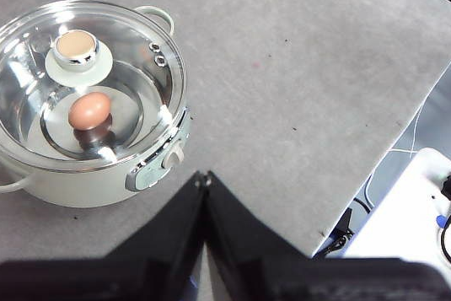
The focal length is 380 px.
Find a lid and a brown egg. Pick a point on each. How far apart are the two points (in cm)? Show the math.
Lid: at (68, 51), depth ≈ 39.4 cm
Brown egg: at (89, 110), depth ≈ 48.6 cm
Difference in the image plane ≈ 6.3 cm
Depth difference = 48.6 - 39.4 = 9.2 cm
Straight-line distance = √(difference in the image plane² + depth difference²) = √(6.3² + 9.2²) = 11.2 cm
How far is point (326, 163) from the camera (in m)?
0.580
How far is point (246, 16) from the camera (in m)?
0.719
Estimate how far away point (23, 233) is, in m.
0.478
